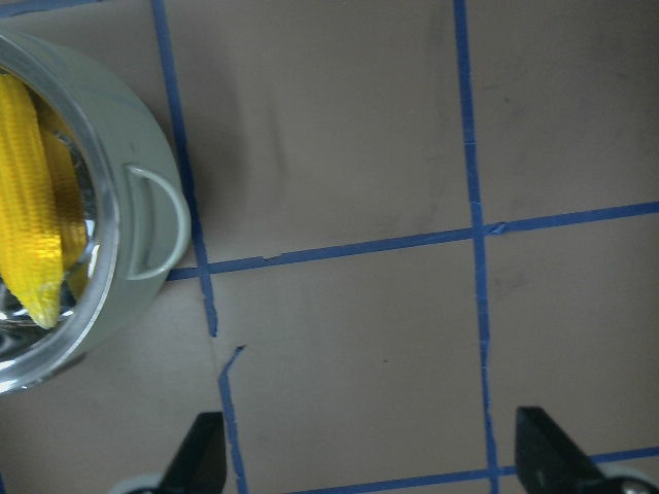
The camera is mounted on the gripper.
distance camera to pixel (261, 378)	45 centimetres
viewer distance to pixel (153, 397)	45 centimetres
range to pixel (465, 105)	40 centimetres
